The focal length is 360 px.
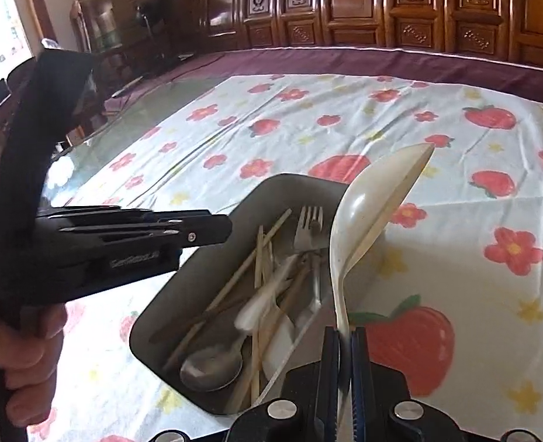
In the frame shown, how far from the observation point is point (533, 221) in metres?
0.277

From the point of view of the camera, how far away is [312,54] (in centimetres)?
120.4

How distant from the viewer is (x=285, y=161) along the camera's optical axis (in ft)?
1.502

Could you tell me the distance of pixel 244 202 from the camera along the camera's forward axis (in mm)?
321

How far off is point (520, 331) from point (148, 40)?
196.9cm

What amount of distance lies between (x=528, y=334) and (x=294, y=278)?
0.197 meters

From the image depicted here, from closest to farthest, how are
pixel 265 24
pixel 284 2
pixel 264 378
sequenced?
pixel 264 378 → pixel 284 2 → pixel 265 24

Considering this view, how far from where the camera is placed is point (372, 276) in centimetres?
28.4

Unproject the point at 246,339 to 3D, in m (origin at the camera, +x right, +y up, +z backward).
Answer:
(-0.022, -0.093, -0.276)

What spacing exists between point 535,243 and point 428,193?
0.123 m

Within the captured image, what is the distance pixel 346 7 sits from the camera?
118.0 cm

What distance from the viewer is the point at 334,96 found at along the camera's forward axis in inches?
23.06

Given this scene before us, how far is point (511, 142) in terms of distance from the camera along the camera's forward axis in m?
0.377

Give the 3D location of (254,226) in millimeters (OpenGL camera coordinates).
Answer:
(-16, -5, -338)

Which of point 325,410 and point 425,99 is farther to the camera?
point 425,99

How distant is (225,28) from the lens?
1.594 m

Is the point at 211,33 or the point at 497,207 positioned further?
the point at 211,33

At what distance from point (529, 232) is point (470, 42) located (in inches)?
39.27

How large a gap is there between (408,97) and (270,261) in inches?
14.81

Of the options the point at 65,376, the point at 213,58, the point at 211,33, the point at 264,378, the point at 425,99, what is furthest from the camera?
the point at 211,33

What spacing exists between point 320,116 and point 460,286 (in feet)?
1.186

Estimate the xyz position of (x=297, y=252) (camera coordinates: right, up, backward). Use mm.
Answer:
(24, -29, -328)

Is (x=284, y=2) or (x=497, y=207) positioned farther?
(x=284, y=2)
